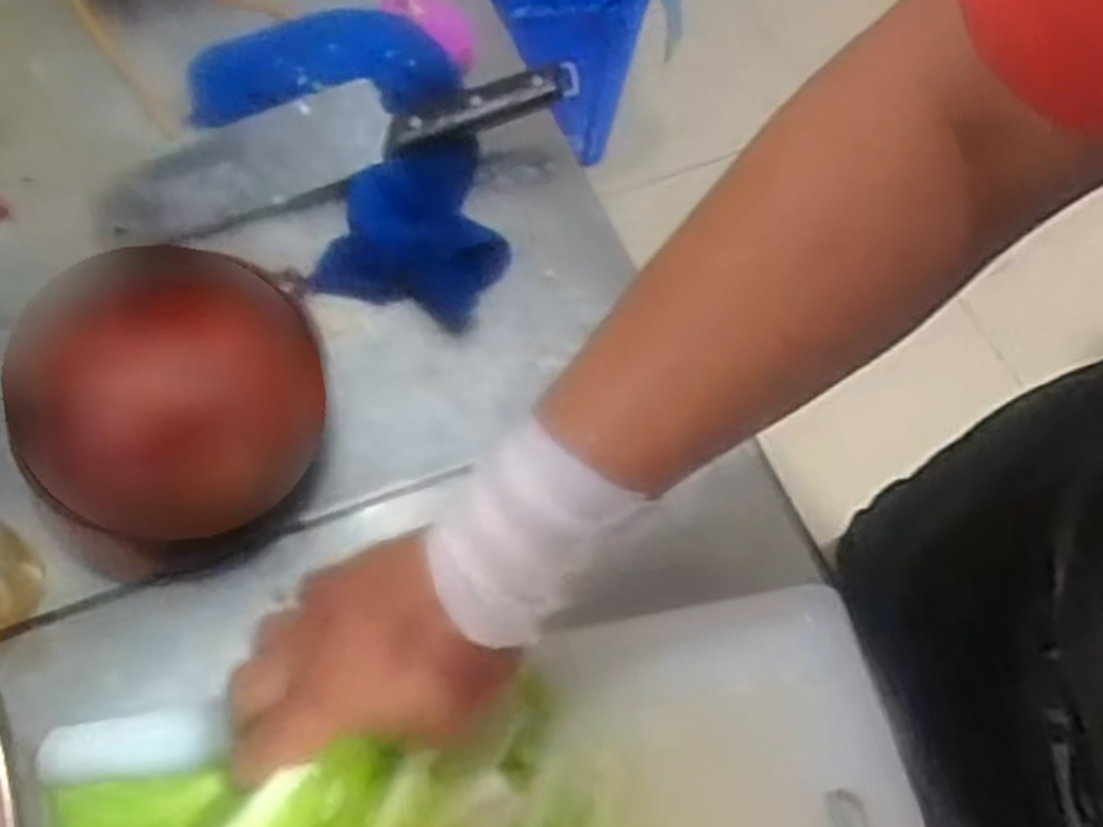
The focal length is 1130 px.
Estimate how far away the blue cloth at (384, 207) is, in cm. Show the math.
Edge pixels: (254, 30), (466, 330)
Real size across the line of sight ≈ 23.3 cm
Apparent size = √((466 − 254)² + (330 − 30)²) = 367 px
Distance from the camera = focal length × real size / apparent size = 1130 × 23.3 / 367 = 71.7 cm
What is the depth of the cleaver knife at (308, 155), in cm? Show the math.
Edge pixels: (100, 231), (567, 66)
Real size across the line of sight ≈ 31.7 cm
Apparent size = √((567 − 100)² + (231 − 66)²) = 495 px
Distance from the camera = focal length × real size / apparent size = 1130 × 31.7 / 495 = 72.4 cm
